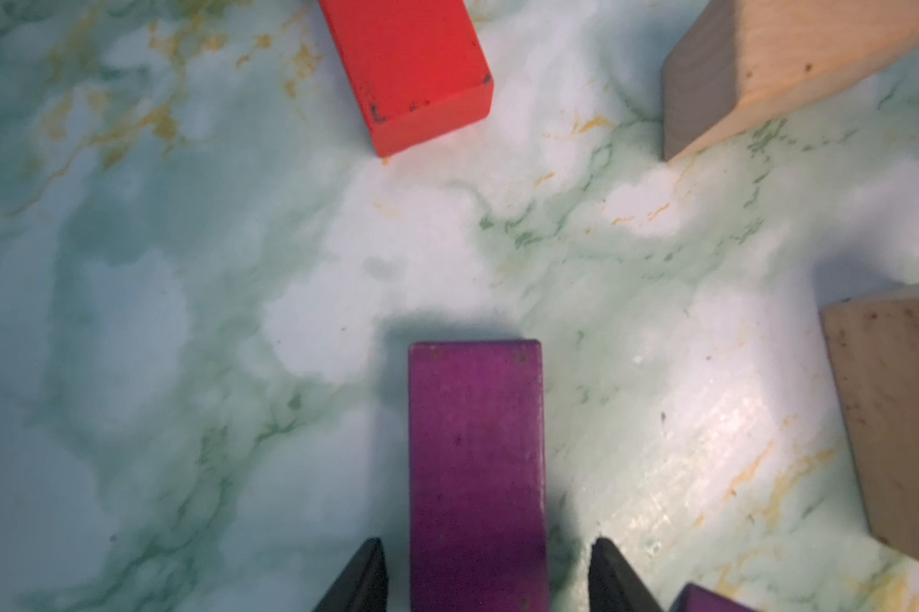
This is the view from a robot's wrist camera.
Compared to the purple brick at pixel (478,527), which way vertically is the red block at pixel (403,31) in the image, down or up?
up

If the robot moves its gripper to the left, does the gripper head toward the red block at pixel (403,31)?
Yes.

Determine whether a 0.06 meters forward translation of the gripper leaves the fingertips short of the point level with the red block at pixel (403,31).
No.

